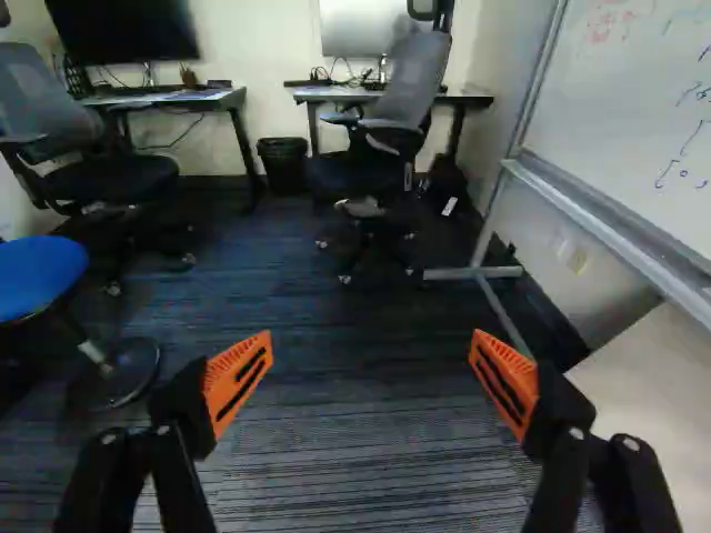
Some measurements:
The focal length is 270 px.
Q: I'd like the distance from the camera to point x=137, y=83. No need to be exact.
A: The depth is 185 cm.
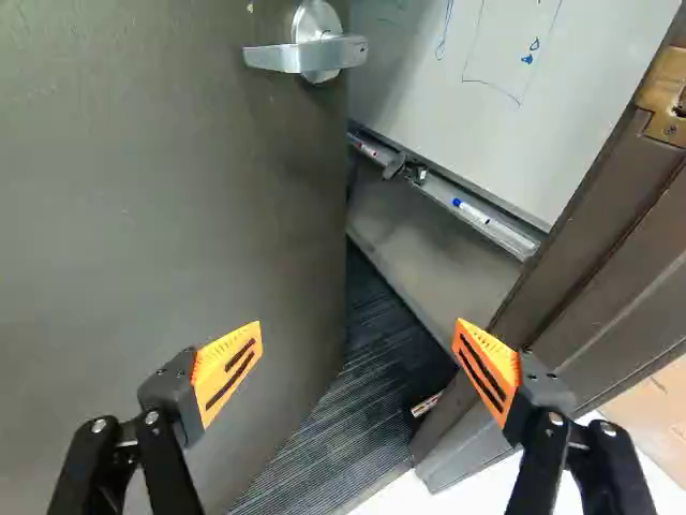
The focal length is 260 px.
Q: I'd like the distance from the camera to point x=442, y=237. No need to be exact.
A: The depth is 99 cm.
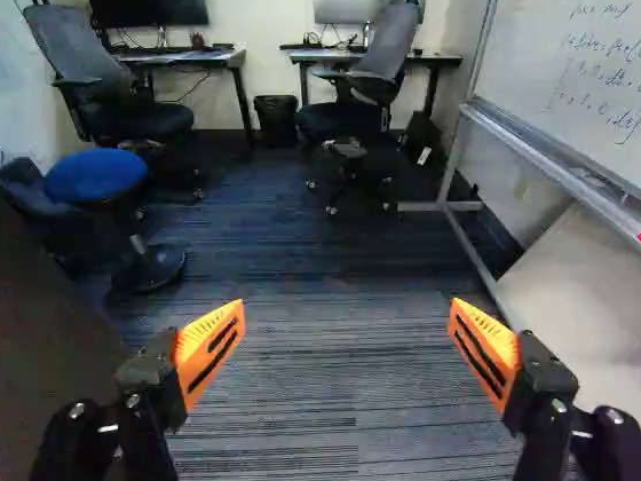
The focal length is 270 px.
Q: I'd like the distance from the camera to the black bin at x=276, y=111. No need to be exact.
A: The depth is 243 cm.
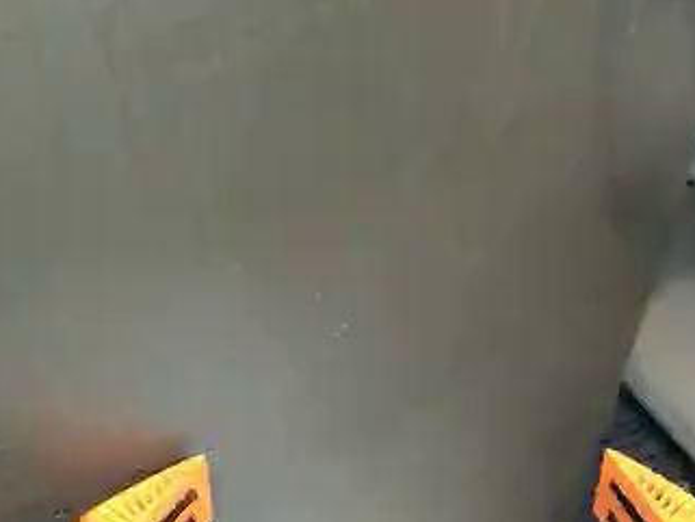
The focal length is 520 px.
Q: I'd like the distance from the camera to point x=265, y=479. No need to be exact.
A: The depth is 21 cm.
